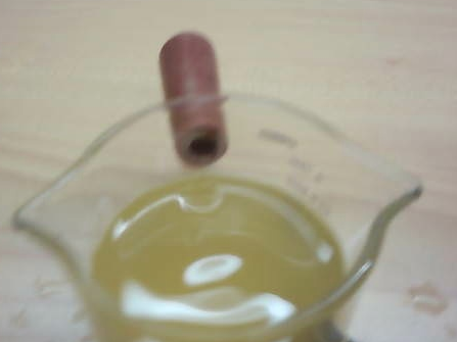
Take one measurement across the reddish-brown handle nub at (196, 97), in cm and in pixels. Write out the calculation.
Actual size ≈ 1.4 cm
Edge pixels: (168, 102), (218, 95)
Size in pixels = √((218 − 168)² + (102 − 95)²) = 50 px
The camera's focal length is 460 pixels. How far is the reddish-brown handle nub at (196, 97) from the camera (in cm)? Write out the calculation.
Distance from the camera = focal length × actual size / size in pixels = 460 × 1.4 / 50 = 12.9 cm
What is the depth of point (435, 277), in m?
0.135
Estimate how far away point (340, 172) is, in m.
0.167
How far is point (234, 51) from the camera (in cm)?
22.7
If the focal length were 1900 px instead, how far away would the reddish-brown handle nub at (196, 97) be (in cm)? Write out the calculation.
Distance from the camera = focal length × actual size / size in pixels = 1900 × 1.4 / 50 = 53.2 cm
